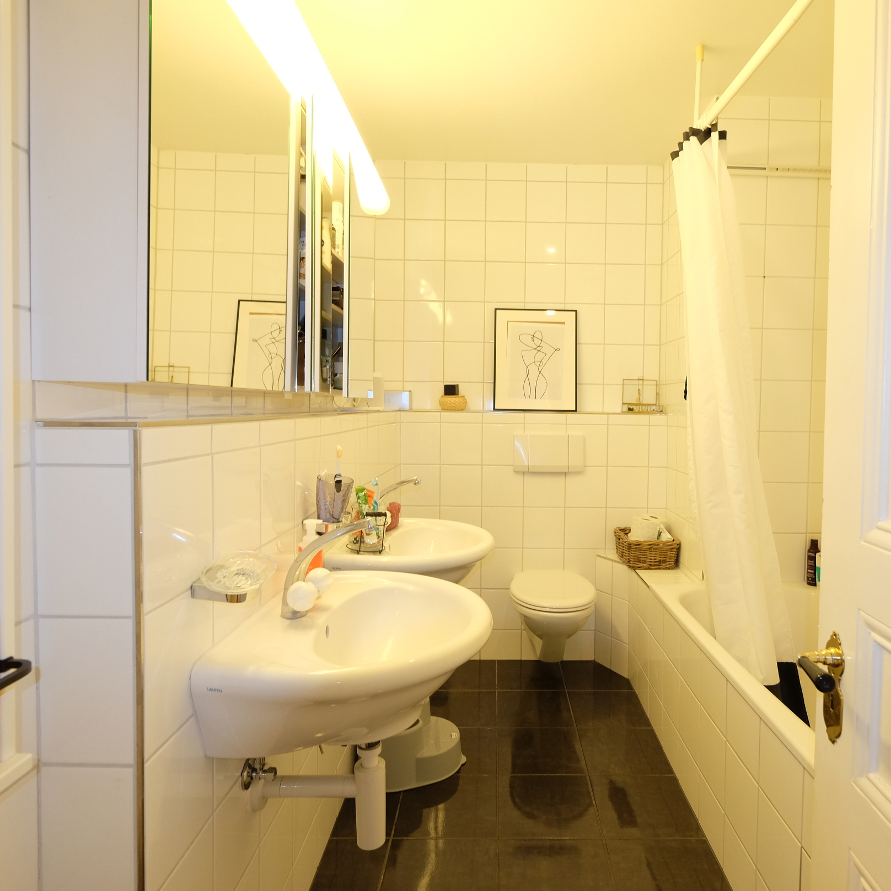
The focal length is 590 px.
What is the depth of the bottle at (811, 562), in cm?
228.1
